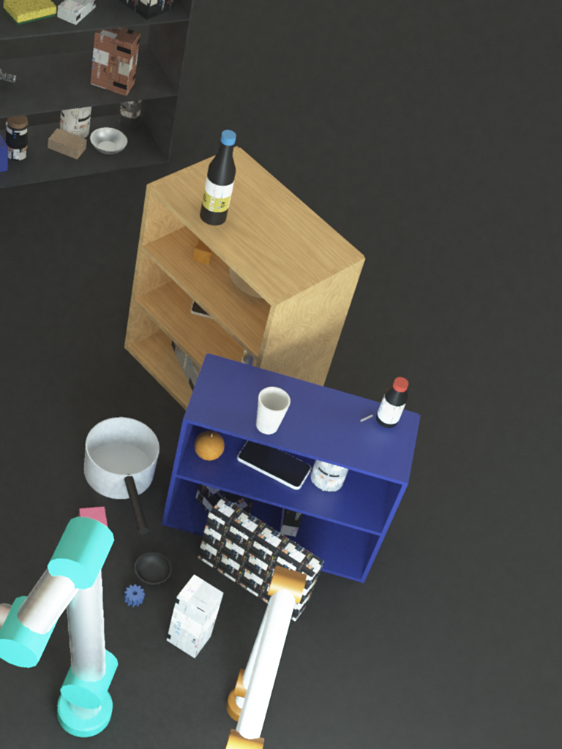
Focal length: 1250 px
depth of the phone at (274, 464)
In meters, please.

The depth is 2.80 metres.

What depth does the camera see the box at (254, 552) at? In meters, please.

2.72 metres from the camera.

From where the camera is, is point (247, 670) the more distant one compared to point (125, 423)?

No.

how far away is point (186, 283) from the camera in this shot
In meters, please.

I'd estimate 2.89 metres.

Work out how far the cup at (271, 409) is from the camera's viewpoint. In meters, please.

2.63 metres from the camera.

